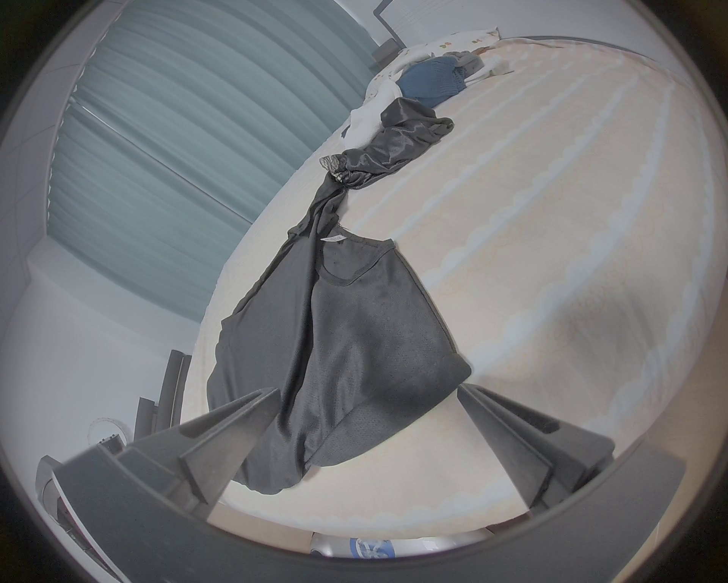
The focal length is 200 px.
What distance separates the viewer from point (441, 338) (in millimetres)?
128

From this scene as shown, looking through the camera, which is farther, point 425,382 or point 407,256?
point 407,256

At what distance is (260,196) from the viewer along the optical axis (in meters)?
1.386

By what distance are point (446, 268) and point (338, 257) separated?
0.147 meters

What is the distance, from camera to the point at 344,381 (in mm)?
147

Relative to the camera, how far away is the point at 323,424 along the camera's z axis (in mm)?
134

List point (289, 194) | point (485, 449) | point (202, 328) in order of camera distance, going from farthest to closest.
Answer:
point (202, 328) → point (289, 194) → point (485, 449)

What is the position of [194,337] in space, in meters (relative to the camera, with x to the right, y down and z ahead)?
(-2.085, 0.567, 1.926)

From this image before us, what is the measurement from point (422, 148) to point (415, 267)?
0.209 meters

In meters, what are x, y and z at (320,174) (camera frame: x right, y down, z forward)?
(-0.141, -0.385, 0.578)

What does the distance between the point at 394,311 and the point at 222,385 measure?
0.434 meters

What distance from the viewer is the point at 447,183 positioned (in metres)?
0.193

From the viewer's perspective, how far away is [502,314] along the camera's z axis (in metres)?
0.111

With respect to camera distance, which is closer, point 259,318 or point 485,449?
point 485,449

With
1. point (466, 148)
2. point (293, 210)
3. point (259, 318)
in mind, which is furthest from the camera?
point (293, 210)

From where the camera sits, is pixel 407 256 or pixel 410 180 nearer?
pixel 407 256

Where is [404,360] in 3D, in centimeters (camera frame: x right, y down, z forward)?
(3.0, 4.9, 13.7)

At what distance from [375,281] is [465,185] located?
13.9 centimetres

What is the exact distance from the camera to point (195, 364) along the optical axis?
26.88 inches

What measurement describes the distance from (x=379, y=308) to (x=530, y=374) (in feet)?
0.409

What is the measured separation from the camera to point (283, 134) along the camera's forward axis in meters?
1.119

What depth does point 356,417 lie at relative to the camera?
0.122m

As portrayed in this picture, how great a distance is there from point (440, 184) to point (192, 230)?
201.8 cm
